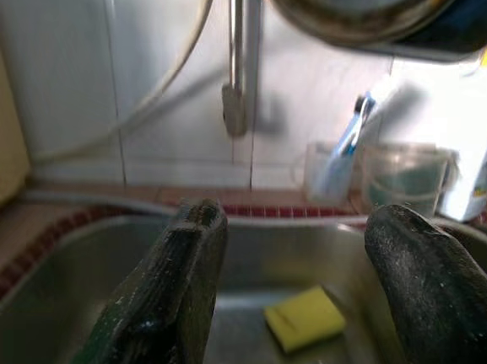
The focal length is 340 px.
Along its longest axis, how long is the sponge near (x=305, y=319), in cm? 9.4 cm, roughly.
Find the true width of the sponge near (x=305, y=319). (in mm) 65 mm or so.
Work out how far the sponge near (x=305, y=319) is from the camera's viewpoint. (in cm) Depth: 45.8 cm.
